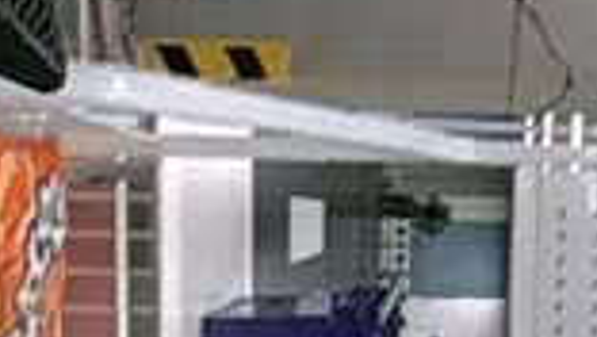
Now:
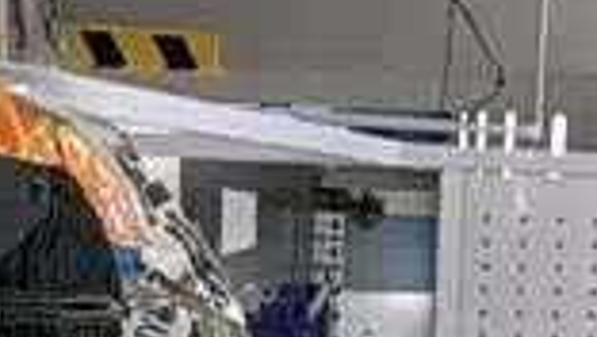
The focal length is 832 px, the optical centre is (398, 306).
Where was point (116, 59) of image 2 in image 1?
[190, 70]
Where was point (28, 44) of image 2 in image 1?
[108, 57]
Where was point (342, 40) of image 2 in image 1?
[409, 46]
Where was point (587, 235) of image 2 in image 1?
out of view
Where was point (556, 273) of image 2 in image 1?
out of view
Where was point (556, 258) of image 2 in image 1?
out of view
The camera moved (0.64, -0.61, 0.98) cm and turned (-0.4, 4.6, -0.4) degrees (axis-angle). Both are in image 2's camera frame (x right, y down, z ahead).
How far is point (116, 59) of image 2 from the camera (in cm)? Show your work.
In image 1: (190, 70)
Lens distortion: small
With the camera's turn undone = (190, 70) rotated by (0.4, -4.6, 0.4) degrees = (119, 56)
Parallax in x = 119 - 116 = 3 px, too small to triangulate
Depth by eye ~ 220.4 cm
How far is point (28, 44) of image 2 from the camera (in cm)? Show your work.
In image 1: (108, 57)
Lens distortion: small
With the camera's turn undone = (108, 57) rotated by (0.4, -4.6, 0.4) degrees = (32, 40)
Parallax in x = 32 - 28 = 4 px, too small to triangulate
Depth by eye ~ 170.0 cm
